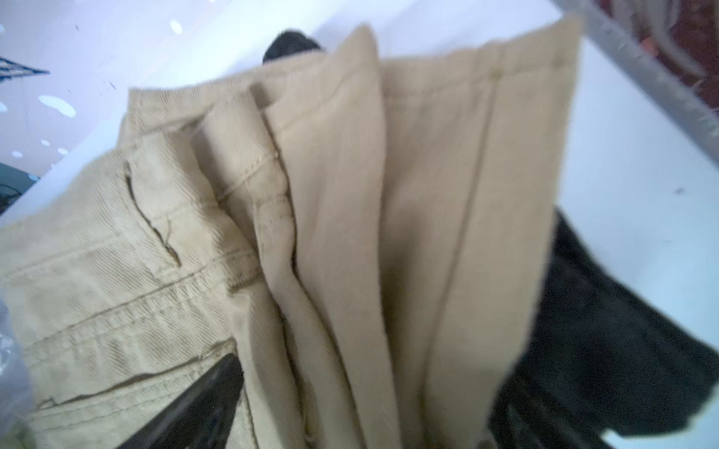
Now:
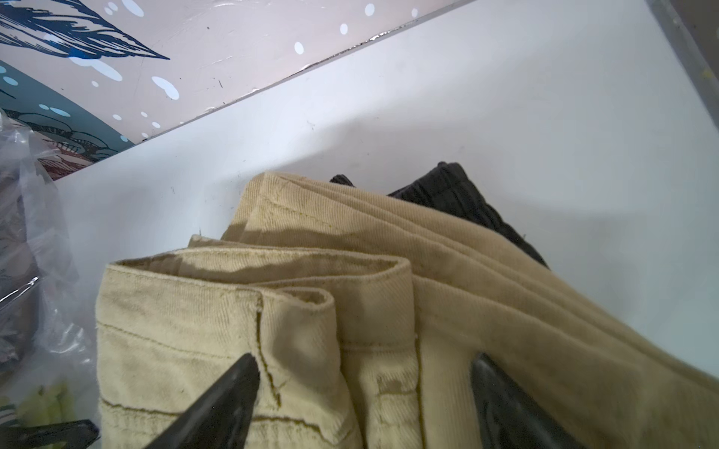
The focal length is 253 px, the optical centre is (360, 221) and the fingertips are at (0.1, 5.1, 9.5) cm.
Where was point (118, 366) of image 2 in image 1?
[27, 303]
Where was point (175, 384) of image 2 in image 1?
[80, 289]
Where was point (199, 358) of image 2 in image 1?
[92, 249]
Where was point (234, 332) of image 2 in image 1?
[110, 201]
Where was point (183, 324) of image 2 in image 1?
[67, 222]
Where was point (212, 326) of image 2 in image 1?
[91, 209]
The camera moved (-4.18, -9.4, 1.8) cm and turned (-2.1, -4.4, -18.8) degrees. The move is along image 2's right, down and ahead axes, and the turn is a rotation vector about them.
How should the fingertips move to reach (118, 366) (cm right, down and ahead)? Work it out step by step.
In image 1: (27, 303)
Lens distortion: small
Without the rotation = (27, 303) rotated by (2.1, 4.4, 18.8) degrees = (70, 188)
Disparity in y = 188 − 366 = -178 px
Pixels from centre = 188 − 221 = -33 px
Depth = (focal length × move down − pixels from centre × move ahead) / disparity = (253 × (-9.4) − (-33) × 1.8) / (-178) = (-2378.2 − (-59.4)) / (-178) = -2318.8 / (-178) = 13.0 cm
Right of the camera ≈ -12.5 cm
Down from the camera ≈ 7.0 cm
From the fingertips = (right, down, depth) − fingertips = (-12.5, 7.0, 13.0) − (0.1, 5.1, 9.5) = (-12.6, 1.9, 3.5) cm
Between the fingers? no
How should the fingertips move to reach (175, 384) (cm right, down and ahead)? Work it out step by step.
In image 1: (80, 289)
Lens distortion: small
Without the rotation = (80, 289) rotated by (2.1, 4.4, 18.8) degrees = (116, 191)
Disparity in y = 191 − 384 = -193 px
Pixels from centre = 191 − 221 = -30 px
Depth = (focal length × move down − pixels from centre × move ahead) / disparity = (253 × (-9.4) − (-30) × 1.8) / (-193) = (-2378.2 − (-54)) / (-193) = -2324.2 / (-193) = 12.0 cm
Right of the camera ≈ -8.8 cm
Down from the camera ≈ 7.2 cm
From the fingertips = (right, down, depth) − fingertips = (-8.8, 7.2, 12.0) − (0.1, 5.1, 9.5) = (-8.9, 2.1, 2.5) cm
Between the fingers? no
